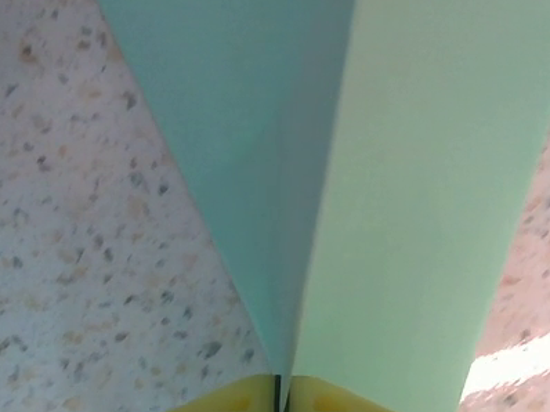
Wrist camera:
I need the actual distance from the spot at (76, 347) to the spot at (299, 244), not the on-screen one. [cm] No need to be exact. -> 6 centimetres
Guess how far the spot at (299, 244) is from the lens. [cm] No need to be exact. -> 12 centimetres
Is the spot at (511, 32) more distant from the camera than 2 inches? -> yes
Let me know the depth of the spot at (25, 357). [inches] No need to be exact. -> 5 inches
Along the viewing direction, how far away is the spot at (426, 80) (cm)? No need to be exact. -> 12 centimetres
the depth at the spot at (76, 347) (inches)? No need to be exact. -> 5 inches
